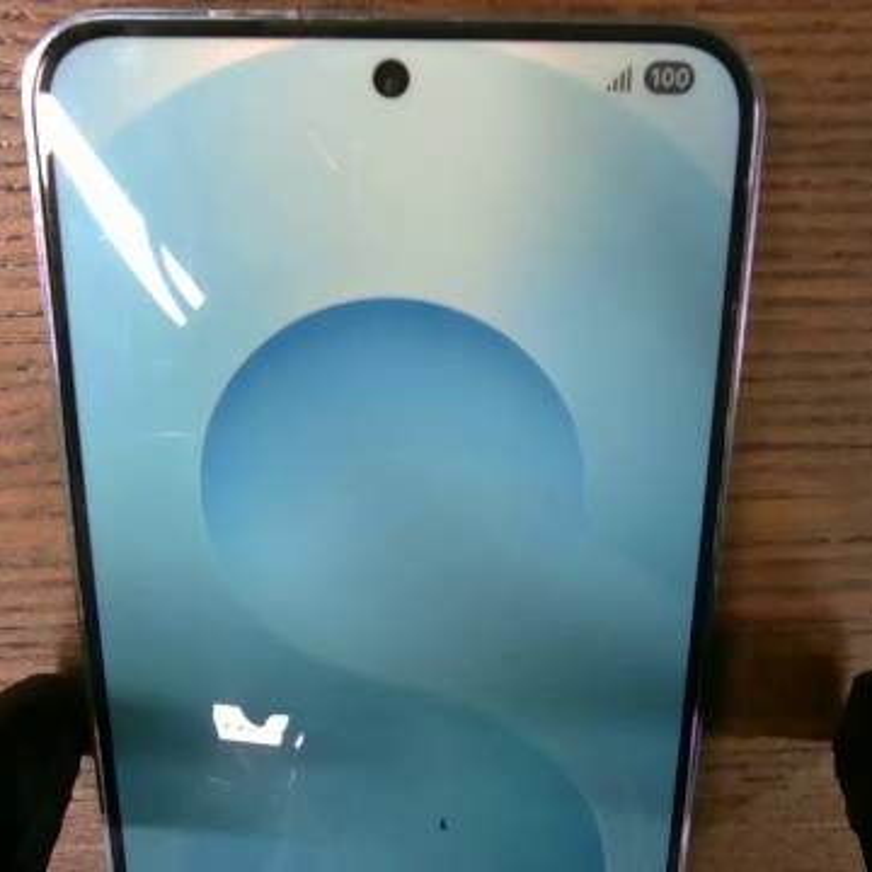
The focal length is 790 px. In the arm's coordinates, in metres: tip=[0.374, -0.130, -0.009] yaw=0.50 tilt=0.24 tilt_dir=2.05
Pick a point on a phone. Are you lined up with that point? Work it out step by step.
Phone: at (396, 221)
Where the gripper would land: (457, 715)
Gap right in the picture ≈ -0.007 m
Gap up in the picture ≈ 0.058 m
Picture right, in the arm's axes = (cos(yaw), sin(yaw)) = (cos(0.50), sin(0.50)) = (0.878, 0.479)
Picture up, in the arm's axes = (-sin(yaw), cos(yaw)) = (-0.479, 0.878)
Move = gap right × picture right + gap up × picture up = -0.007 × (0.878, 0.479) + 0.058 × (-0.479, 0.878) = (-0.034, 0.048) m
Goal = tip + move = (0.374, -0.130) + (-0.034, 0.048) = (0.340, -0.082) m
Length of the move = √((-0.034)² + 0.048²) = 0.059 m
Lined up (within 0.02 m)? 0.059 ≥ 0.02, so no
